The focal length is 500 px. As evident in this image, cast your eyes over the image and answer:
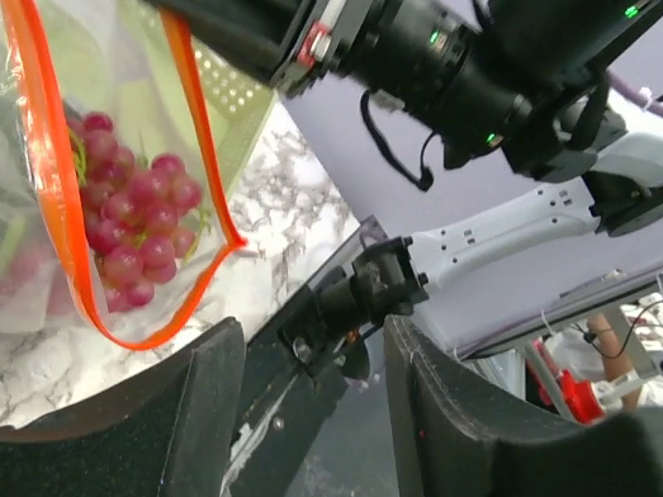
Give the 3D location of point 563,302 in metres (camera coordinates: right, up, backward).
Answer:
(0.373, -0.087, -0.789)

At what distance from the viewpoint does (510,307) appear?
842 millimetres

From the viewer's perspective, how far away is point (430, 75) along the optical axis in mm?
250

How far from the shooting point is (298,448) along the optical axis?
49.0cm

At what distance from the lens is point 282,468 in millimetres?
460

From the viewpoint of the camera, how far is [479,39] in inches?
9.87

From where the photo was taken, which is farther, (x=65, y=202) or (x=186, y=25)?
(x=186, y=25)

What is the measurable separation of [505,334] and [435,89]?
667 millimetres

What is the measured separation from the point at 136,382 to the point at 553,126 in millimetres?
258

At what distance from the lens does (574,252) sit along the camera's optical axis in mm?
778

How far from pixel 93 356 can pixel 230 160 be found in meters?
0.253

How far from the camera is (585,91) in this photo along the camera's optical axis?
0.265 metres

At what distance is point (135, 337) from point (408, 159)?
1.823 ft

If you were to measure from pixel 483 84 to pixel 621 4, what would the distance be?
0.218 ft

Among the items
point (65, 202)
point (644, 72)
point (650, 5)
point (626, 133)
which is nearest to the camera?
point (65, 202)

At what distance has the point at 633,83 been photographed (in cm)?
67.3

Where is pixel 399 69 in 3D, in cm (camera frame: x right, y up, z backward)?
(3.4, 8.8, -24.7)

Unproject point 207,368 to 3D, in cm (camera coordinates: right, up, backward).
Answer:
(-2.6, -2.5, -10.4)

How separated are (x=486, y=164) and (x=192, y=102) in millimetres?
630

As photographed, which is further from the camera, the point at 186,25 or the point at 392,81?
the point at 392,81

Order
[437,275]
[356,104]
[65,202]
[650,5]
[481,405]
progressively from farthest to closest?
[356,104]
[437,275]
[650,5]
[65,202]
[481,405]

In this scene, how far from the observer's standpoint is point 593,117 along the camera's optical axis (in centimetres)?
27.4
